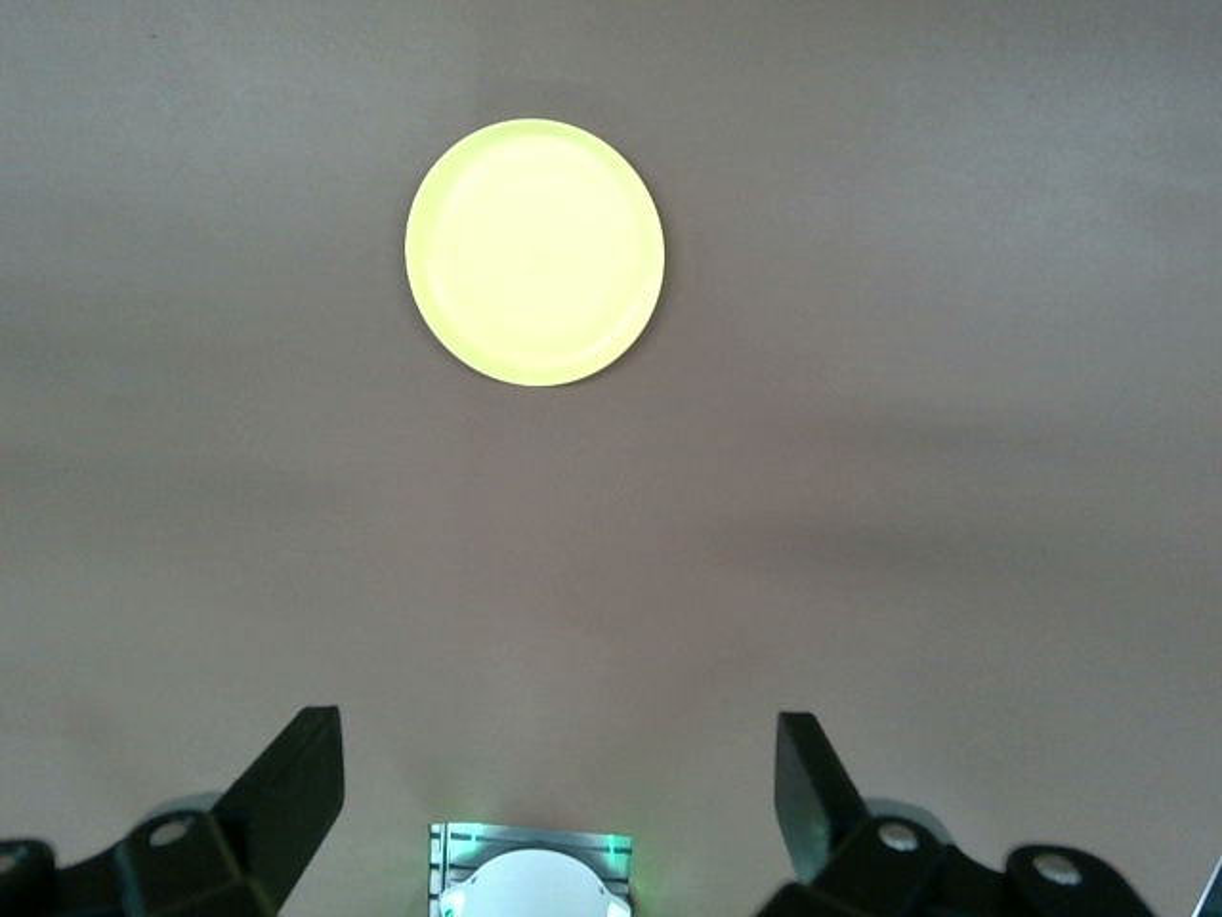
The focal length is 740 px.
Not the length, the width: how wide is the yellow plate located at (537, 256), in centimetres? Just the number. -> 18.6
